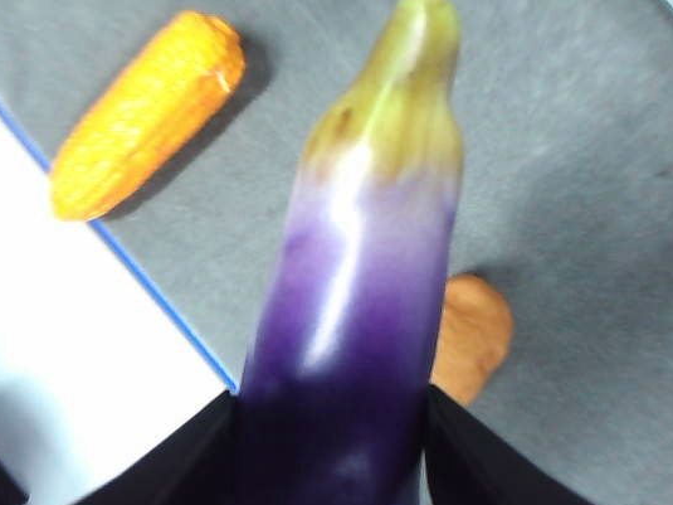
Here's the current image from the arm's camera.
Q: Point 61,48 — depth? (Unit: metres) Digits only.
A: 0.332
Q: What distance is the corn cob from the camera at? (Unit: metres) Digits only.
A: 0.289
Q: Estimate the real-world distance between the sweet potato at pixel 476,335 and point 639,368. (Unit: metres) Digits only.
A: 0.111
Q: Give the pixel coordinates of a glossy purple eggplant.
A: 347,349
